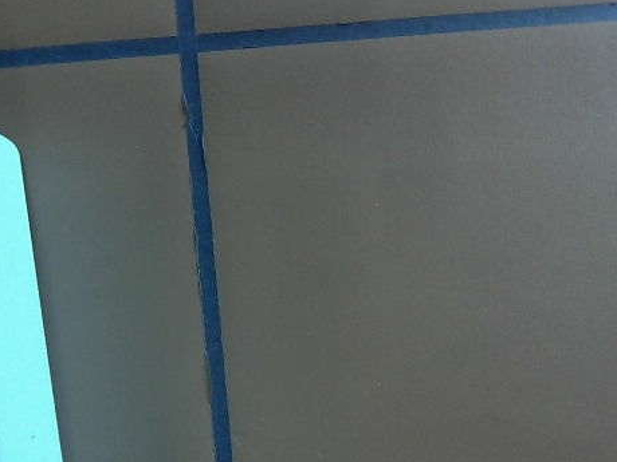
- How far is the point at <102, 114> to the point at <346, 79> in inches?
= 6
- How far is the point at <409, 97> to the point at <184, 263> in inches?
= 6
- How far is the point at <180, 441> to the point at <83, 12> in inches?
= 10
